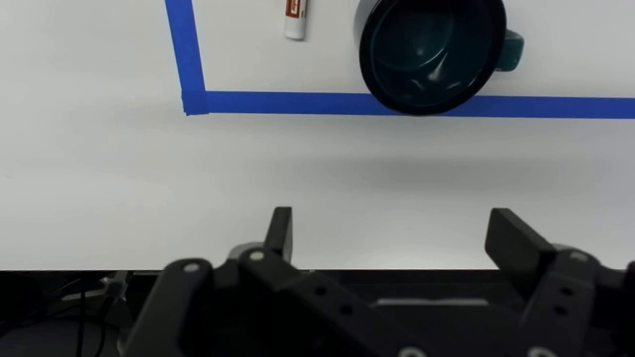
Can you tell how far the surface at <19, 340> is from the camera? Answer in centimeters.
83.9
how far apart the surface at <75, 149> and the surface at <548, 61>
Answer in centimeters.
50.2
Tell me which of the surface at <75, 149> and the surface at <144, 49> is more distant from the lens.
surface at <75, 149>
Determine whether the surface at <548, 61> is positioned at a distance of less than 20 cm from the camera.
No.
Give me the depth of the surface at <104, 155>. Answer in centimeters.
40.6
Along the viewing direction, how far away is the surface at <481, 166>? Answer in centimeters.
42.2
